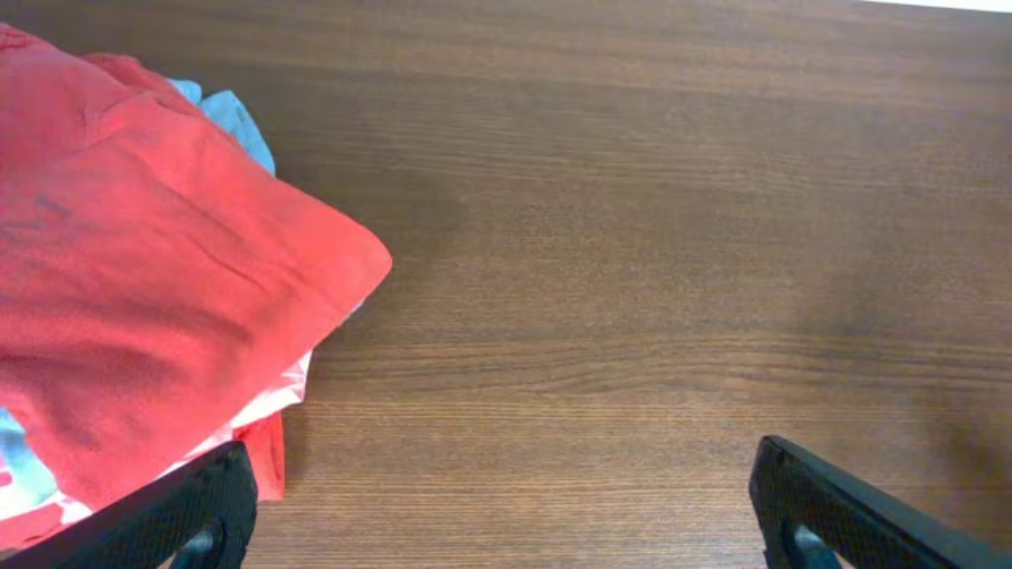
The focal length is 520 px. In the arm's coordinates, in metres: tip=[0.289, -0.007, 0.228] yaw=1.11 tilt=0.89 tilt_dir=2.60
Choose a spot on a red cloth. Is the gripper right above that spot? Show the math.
Red cloth: at (184, 271)
Going straight down, the gripper lands at: (464, 502)
Gap right in the image ≈ -0.135 m
Gap up in the image ≈ 0.093 m
Image right, in the arm's axes = (cos(yaw), sin(yaw)) = (cos(1.11), sin(1.11)) = (0.445, 0.896)
Image up, in the arm's axes = (-sin(yaw), cos(yaw)) = (-0.896, 0.445)
Move = gap right × image right + gap up × image up = -0.135 × (0.445, 0.896) + 0.093 × (-0.896, 0.445) = (-0.143, -0.080) m
New position = tip + move = (0.289, -0.007) + (-0.143, -0.080) = (0.146, -0.087) m
Length of the move = √((-0.143)² + (-0.080)²) = 0.164 m
Lined up (within 0.02 m)? 0.164 ≥ 0.02, so no
